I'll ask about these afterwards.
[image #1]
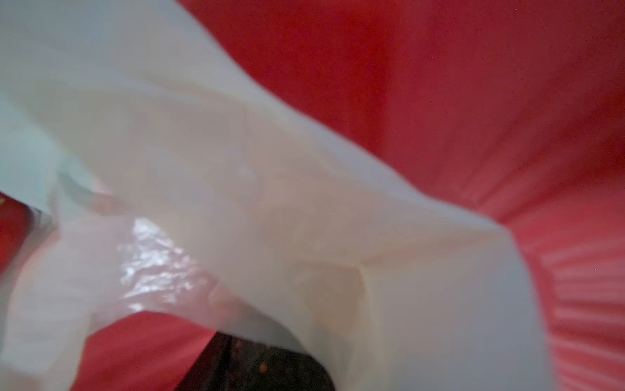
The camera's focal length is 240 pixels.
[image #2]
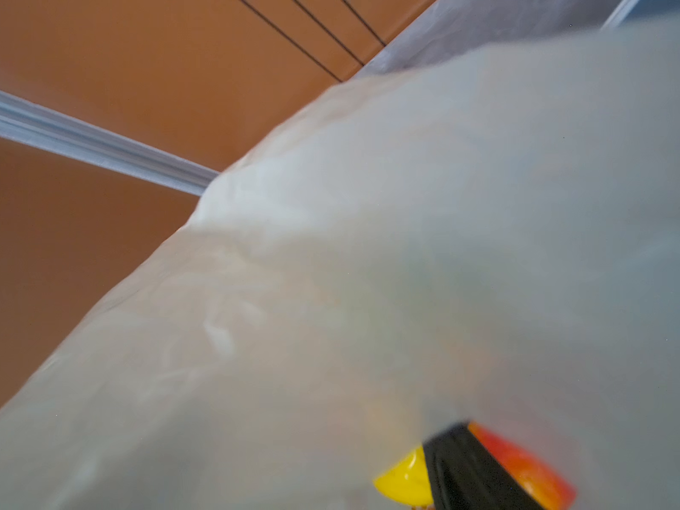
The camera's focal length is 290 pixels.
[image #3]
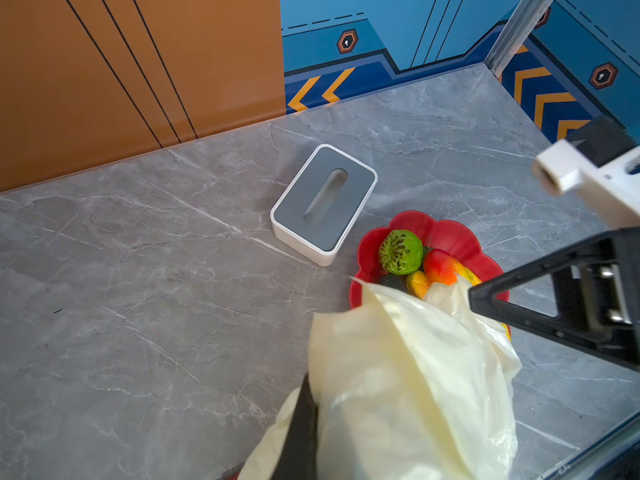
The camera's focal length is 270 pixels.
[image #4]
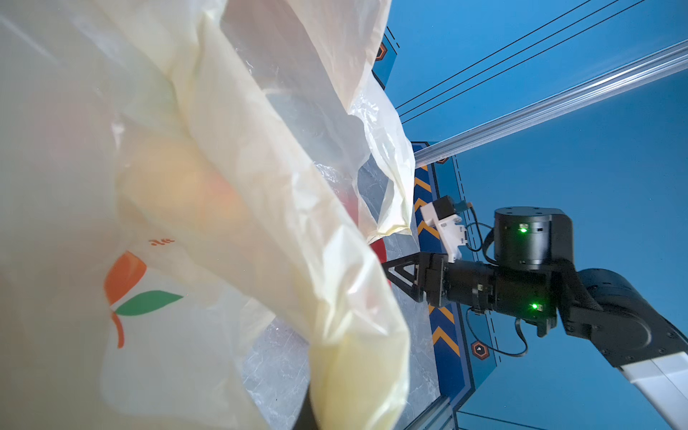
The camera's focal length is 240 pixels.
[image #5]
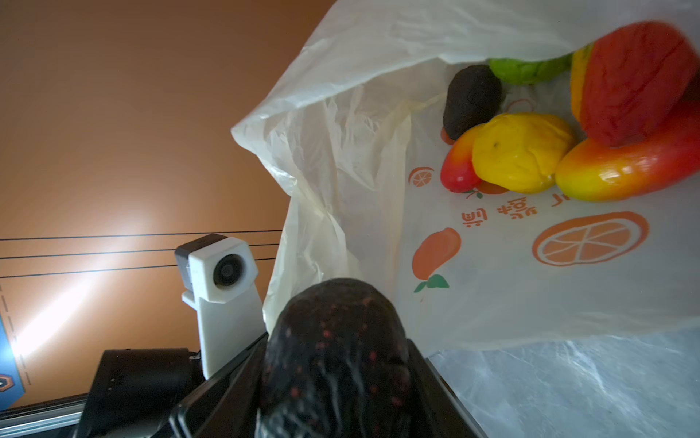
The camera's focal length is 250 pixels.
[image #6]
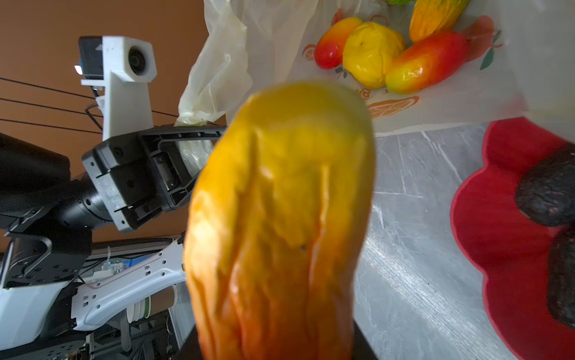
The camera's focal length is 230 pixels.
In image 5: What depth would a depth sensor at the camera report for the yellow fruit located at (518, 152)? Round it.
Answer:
Roughly 0.21 metres from the viewpoint.
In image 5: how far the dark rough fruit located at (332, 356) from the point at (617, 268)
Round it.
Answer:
Estimated: 0.18 metres.
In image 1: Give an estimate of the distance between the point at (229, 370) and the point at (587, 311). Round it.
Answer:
0.13 metres
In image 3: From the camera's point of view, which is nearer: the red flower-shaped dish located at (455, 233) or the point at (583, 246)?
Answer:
Should be the point at (583, 246).
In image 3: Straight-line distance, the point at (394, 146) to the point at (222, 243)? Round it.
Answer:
~0.40 metres
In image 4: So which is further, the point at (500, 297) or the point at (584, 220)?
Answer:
The point at (584, 220).
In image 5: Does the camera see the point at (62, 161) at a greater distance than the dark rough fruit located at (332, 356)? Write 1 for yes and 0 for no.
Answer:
1
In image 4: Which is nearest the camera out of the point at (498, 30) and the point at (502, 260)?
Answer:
Going with the point at (502, 260).
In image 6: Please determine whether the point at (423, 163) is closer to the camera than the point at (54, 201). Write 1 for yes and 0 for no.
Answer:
0
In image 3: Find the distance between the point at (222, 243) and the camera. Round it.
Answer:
About 0.47 metres from the camera.
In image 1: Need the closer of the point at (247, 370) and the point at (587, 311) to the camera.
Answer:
The closer one is the point at (247, 370).
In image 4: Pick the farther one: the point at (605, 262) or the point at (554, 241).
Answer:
The point at (605, 262) is further away.
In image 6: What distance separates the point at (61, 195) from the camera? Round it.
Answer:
Its depth is about 0.20 metres.
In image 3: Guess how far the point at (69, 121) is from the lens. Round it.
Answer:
Looks like 0.45 metres.
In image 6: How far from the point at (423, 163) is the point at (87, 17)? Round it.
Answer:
roughly 0.62 metres
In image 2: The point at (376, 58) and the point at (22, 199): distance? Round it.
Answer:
Looks like 0.53 metres.
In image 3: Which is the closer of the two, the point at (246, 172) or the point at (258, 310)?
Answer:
Should be the point at (258, 310).
